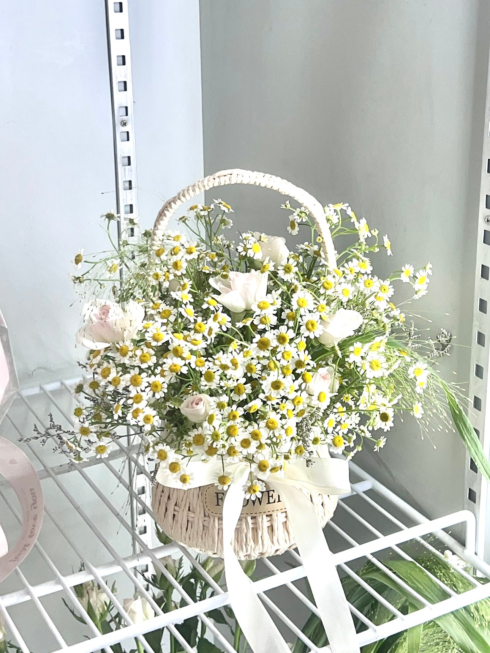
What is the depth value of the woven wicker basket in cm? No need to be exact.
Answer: 95
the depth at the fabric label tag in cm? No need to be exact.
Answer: 94
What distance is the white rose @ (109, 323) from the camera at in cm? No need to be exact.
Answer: 92
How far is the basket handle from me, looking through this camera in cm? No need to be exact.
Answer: 94
